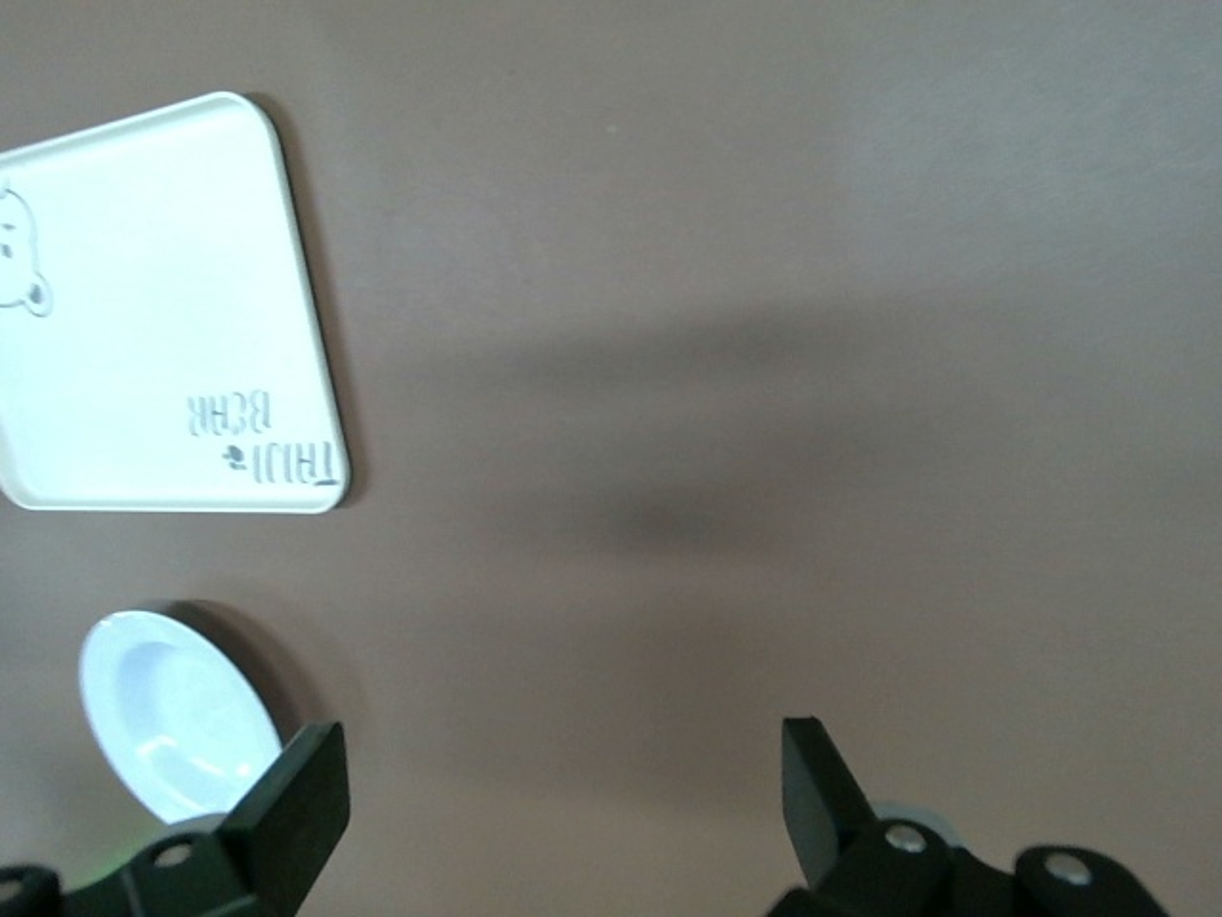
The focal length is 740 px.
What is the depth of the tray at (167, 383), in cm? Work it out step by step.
Actual size ~ 29.0 cm
Opposite edges: (174, 106), (174, 511)
Size in pixels = 511 - 106 = 405 px
Depth = focal length * actual size / size in pixels = 740 * 29.0 / 405 = 53.0 cm
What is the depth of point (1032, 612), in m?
0.359
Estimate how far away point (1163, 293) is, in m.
0.305
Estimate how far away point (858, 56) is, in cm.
32.2
